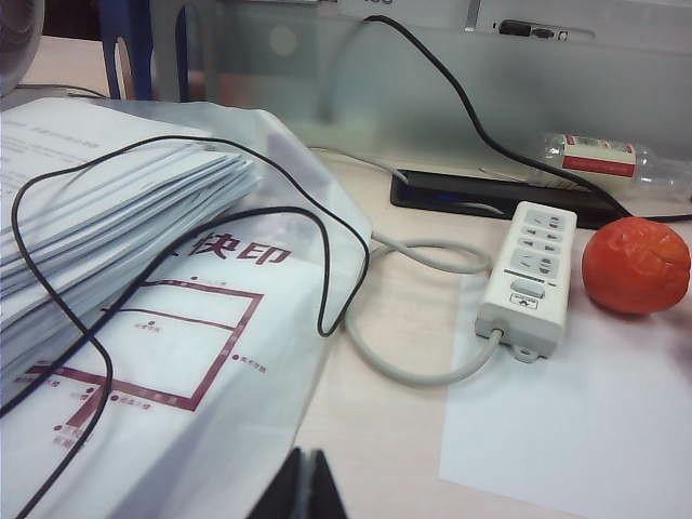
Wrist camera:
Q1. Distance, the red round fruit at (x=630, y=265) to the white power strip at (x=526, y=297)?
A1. 88 millimetres

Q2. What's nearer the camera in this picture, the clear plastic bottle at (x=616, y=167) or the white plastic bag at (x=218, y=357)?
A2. the white plastic bag

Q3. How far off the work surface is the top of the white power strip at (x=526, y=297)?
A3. 36 millimetres

